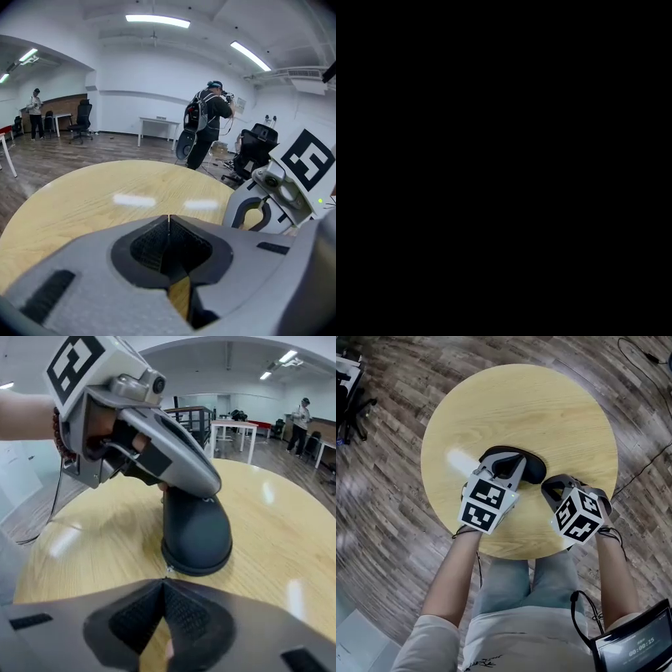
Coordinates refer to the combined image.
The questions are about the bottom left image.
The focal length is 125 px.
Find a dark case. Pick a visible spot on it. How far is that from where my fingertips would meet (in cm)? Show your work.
Where the fingertips would meet: pixel (154, 574), depth ≈ 10.7 cm
Dark case: pixel (198, 534), depth ≈ 11.8 cm
Forward = object depth - fingertip depth = 11.8 - 10.7 = 1.1 cm
Right of the fingertips ≈ 4.1 cm
Down from the fingertips ≈ -3.4 cm
Straight-line distance = √(forward² + right² + down²) = √(1.1² + 4.1² + (-3.4)²) = 5.4 cm
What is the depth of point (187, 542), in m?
0.119
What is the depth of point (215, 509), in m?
0.124
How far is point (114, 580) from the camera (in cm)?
13.2
